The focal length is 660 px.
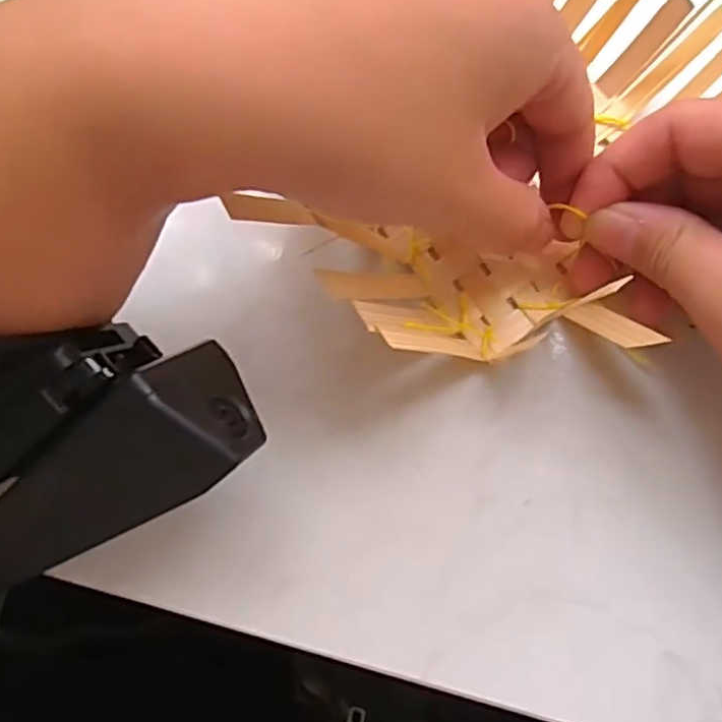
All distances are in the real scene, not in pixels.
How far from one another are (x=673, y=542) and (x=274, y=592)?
114mm

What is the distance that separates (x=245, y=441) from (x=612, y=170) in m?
0.123

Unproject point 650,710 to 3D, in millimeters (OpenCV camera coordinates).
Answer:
(77, 92, 176)

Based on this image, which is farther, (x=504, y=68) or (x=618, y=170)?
(x=618, y=170)

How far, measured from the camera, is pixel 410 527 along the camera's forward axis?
0.640 feet

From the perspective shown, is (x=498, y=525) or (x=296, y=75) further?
(x=498, y=525)

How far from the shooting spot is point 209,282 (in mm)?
215

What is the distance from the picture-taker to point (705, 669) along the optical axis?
7.02 inches

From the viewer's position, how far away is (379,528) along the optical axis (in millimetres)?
196

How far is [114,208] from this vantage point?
130 millimetres

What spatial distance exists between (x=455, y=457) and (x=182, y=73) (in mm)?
129

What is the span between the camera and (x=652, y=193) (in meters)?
0.183

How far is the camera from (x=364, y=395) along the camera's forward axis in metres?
0.205

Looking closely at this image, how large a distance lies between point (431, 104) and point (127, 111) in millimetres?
57

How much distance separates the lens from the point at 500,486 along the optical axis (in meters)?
0.195

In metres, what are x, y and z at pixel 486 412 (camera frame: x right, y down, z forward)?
(0.039, 0.015, 0.202)

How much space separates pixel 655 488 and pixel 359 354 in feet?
0.319

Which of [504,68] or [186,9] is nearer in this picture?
[186,9]

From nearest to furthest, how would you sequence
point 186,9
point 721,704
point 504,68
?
point 186,9, point 504,68, point 721,704

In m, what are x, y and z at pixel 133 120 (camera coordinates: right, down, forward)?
(-0.038, -0.041, 0.113)

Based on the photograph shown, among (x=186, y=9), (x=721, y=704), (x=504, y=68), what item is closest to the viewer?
(x=186, y=9)

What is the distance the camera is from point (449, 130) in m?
0.137
